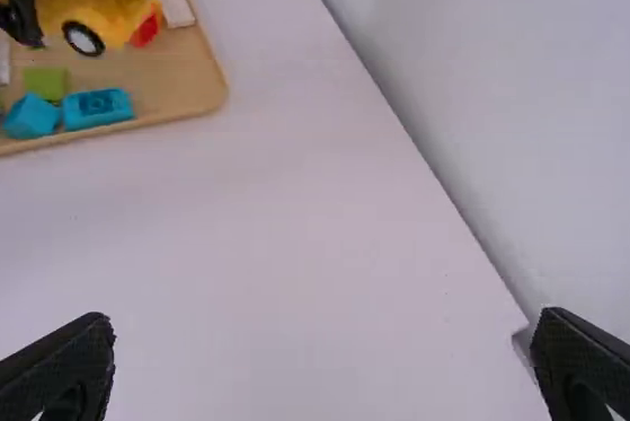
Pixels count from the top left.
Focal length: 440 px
Relative to where the hand is now, is the green box at pixel [43, 80] left or right?
left

How far ahead of your fingertips is the green box at pixel [43, 80], counting only the way the gripper faces? Report lengths in mm.
336

Which way is the wooden tray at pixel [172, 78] from the gripper, left or right?
left

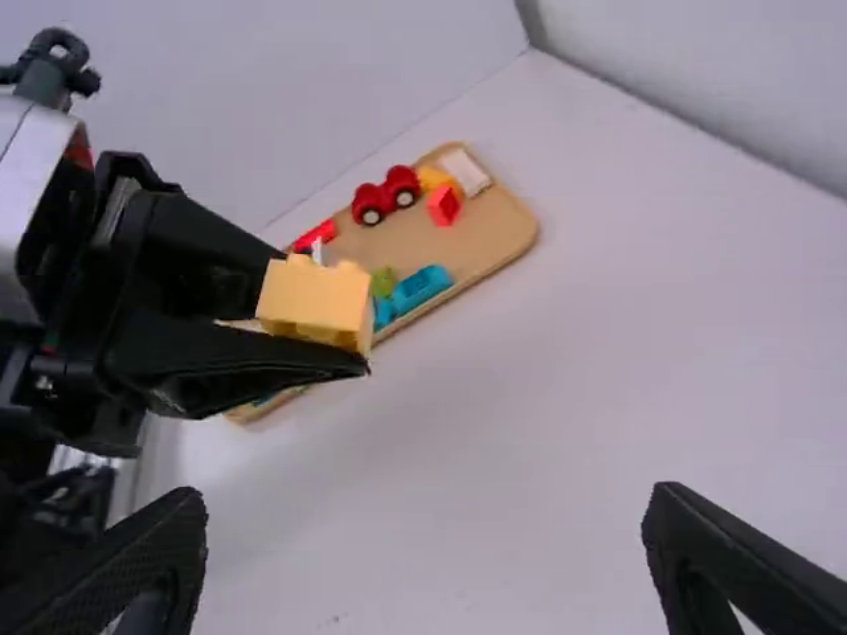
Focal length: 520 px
Relative to where the hand is now, is the block at pixel [312, 303] left or right?
left

How far ahead of your fingertips is the block at pixel [312, 303], counting only the way the gripper faces? Report lengths in mm.
86

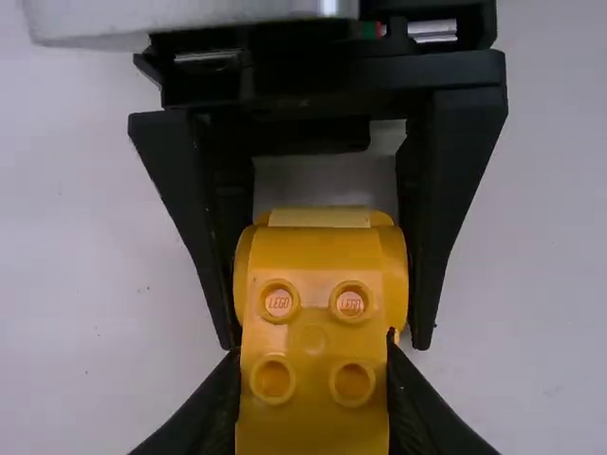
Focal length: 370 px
How far ahead of your fingertips is the yellow block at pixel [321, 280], counting only the way the gripper faces? Report lengths in mm.
6

